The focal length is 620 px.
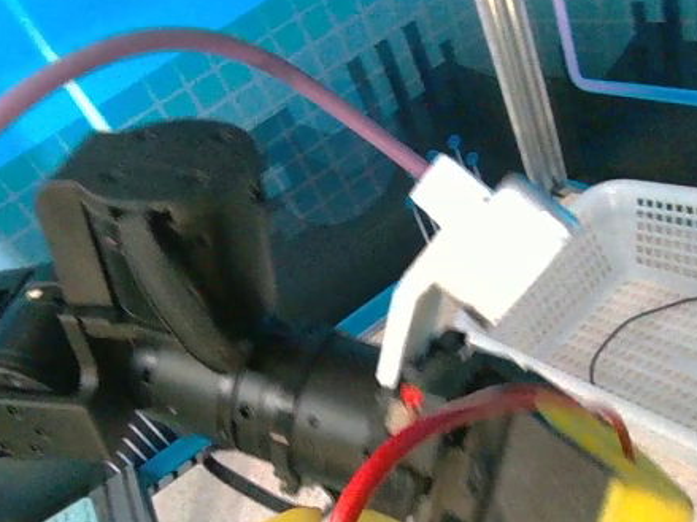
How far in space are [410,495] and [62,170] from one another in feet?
0.476

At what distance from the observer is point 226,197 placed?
18.4 cm

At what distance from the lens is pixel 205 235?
0.185 metres

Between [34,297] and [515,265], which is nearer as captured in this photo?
[515,265]

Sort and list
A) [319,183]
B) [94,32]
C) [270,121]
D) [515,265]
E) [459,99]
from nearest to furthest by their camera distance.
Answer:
1. [515,265]
2. [94,32]
3. [270,121]
4. [319,183]
5. [459,99]

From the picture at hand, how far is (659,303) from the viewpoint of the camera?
658mm

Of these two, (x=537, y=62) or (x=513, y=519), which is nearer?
(x=513, y=519)

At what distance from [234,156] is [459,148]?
72.0cm

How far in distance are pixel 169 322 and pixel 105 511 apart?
676mm

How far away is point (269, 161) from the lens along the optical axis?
0.764 metres

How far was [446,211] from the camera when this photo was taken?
213 mm

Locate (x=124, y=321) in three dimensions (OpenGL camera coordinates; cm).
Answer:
(-7.7, -2.1, -20.9)

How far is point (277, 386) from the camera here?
0.215 meters

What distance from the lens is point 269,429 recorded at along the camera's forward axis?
0.710 ft

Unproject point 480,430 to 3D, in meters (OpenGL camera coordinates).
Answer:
(0.041, -0.053, -0.192)

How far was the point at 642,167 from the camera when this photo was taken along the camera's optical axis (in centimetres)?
80.3

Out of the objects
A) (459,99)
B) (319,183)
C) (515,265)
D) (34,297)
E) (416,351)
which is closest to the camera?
(515,265)

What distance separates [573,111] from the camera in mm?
853

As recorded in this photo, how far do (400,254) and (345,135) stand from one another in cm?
19.7

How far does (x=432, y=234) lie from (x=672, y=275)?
332mm

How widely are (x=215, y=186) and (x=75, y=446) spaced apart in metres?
0.123

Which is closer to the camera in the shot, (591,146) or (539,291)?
(539,291)

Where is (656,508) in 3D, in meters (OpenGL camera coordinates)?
(0.092, -0.074, -0.181)
